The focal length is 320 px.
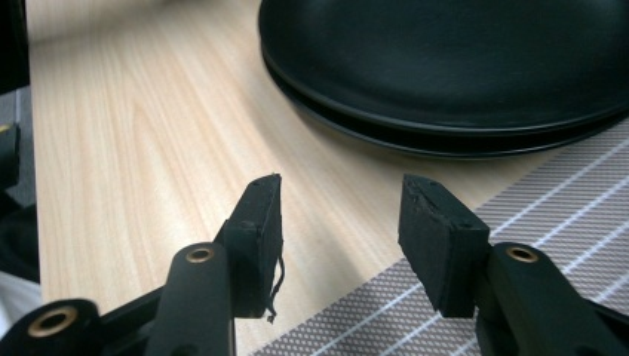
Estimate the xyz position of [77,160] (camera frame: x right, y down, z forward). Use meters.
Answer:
(-0.141, -0.010, 0.191)

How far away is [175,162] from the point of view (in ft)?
0.594

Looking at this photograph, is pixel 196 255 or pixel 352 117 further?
pixel 352 117

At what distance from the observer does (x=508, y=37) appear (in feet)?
0.608

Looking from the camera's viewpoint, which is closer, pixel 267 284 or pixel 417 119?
pixel 267 284

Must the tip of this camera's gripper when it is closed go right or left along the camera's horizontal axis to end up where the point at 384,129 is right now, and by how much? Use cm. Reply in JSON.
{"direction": "right", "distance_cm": 2.1}

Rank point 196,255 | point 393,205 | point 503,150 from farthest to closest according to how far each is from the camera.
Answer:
point 393,205, point 503,150, point 196,255

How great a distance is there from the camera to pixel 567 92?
147mm

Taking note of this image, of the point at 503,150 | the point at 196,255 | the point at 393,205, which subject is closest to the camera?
the point at 196,255

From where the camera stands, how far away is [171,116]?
203 millimetres

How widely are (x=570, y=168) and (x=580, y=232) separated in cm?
3.2

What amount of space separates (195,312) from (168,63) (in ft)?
0.750

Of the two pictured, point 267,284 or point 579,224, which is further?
point 579,224

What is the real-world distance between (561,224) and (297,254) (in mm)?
112

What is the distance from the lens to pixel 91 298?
14.2cm

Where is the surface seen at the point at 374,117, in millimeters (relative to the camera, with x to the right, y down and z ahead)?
(24, -24, 130)

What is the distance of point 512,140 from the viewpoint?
0.415 ft

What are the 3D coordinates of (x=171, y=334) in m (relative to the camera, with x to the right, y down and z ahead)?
(-0.022, 0.024, 0.049)

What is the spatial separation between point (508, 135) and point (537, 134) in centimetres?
1.8

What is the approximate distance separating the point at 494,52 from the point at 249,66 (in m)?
0.152

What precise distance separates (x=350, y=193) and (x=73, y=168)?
0.536 feet

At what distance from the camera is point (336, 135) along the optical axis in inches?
6.96

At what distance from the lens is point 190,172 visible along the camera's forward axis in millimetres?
176

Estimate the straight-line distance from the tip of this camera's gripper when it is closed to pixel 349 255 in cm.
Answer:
3.8

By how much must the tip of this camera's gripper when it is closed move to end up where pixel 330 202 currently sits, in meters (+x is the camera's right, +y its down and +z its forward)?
(-0.001, 0.005, 0.042)

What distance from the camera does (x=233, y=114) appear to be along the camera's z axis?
19.6 cm

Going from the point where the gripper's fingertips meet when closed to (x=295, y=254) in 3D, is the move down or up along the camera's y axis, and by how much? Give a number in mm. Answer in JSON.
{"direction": "down", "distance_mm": 27}
